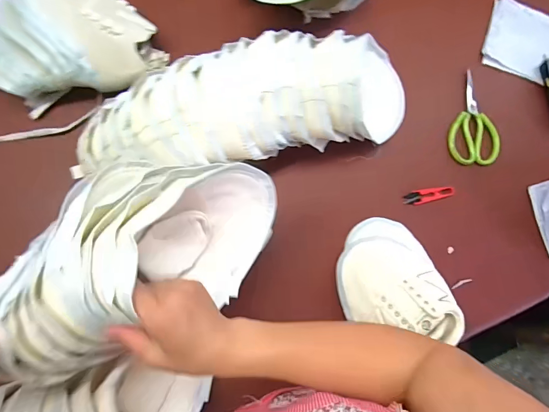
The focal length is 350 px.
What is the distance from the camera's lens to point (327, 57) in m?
0.512

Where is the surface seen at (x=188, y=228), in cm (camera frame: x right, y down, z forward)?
(-10.2, 2.7, 41.4)

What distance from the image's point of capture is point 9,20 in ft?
1.603

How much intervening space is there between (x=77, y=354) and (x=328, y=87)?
466mm

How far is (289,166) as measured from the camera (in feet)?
2.350

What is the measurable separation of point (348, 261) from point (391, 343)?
0.255 meters

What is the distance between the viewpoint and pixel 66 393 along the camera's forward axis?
45.2 cm

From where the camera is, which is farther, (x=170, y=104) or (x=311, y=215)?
(x=311, y=215)

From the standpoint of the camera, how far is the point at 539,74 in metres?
0.712

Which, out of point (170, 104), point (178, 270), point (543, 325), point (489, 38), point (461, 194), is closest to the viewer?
point (178, 270)

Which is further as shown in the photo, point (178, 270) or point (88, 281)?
point (178, 270)

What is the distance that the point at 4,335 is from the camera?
1.163ft

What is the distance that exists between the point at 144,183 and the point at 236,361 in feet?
0.707

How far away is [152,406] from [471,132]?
74.0 cm

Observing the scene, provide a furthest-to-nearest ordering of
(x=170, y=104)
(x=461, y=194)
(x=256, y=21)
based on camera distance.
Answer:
(x=461, y=194), (x=256, y=21), (x=170, y=104)

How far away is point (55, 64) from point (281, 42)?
32.7cm

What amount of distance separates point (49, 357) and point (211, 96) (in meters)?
0.366

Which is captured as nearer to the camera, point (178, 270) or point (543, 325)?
point (178, 270)

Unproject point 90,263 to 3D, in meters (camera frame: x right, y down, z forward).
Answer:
(-0.176, 0.055, 0.335)

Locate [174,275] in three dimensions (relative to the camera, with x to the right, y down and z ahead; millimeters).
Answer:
(-119, 82, 416)

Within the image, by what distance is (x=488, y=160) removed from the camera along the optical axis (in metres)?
0.689

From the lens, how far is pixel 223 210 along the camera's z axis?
0.436m

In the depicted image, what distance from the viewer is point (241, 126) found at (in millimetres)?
511
